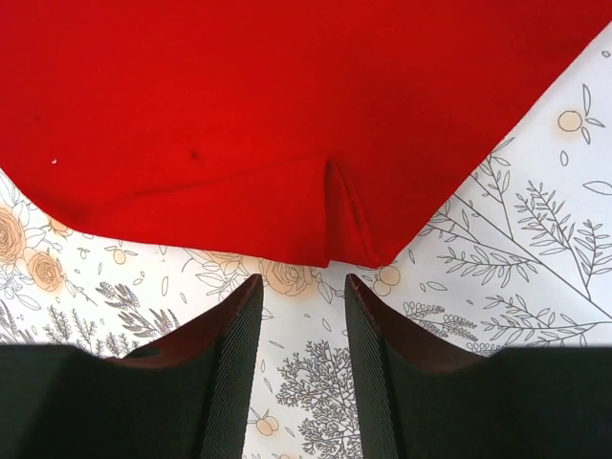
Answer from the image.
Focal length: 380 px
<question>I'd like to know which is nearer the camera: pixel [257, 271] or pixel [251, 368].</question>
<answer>pixel [251, 368]</answer>
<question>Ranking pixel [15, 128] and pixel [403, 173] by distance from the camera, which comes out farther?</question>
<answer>pixel [15, 128]</answer>
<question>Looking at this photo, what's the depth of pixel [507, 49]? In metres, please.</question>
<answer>0.148</answer>
